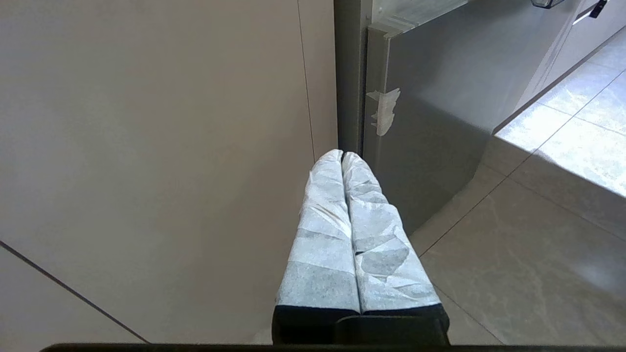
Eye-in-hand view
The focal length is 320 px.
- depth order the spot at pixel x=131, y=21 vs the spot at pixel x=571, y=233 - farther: The spot at pixel x=571, y=233.
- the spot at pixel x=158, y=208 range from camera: 516 millimetres.
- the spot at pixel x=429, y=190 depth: 1077 millimetres.
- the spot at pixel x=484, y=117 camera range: 1056 millimetres.
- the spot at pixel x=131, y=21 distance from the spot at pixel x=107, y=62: 54 millimetres.
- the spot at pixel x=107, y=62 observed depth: 356 millimetres.
